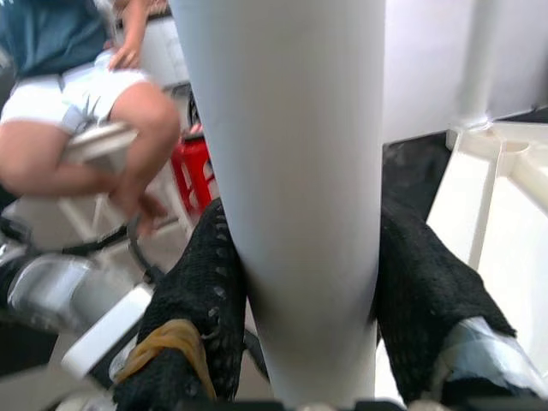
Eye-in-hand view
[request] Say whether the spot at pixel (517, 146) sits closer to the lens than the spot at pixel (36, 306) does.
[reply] no
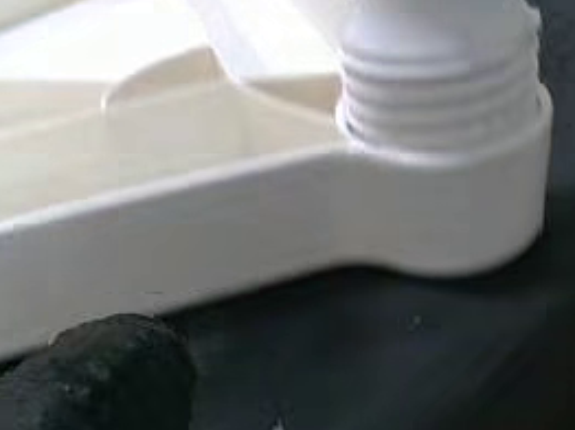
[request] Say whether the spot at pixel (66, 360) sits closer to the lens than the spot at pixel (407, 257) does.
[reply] yes
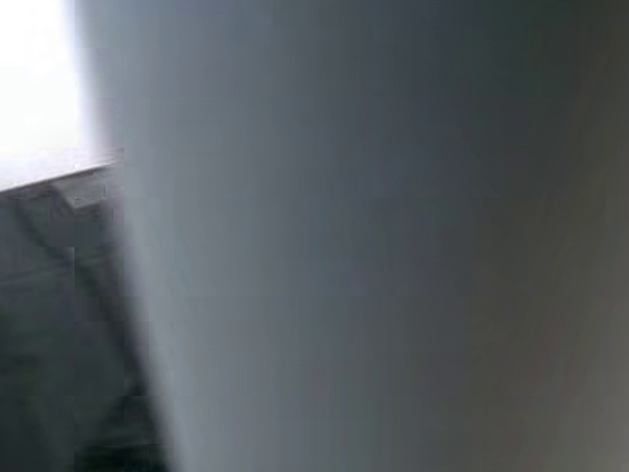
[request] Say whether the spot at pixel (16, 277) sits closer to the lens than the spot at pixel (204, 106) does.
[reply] no
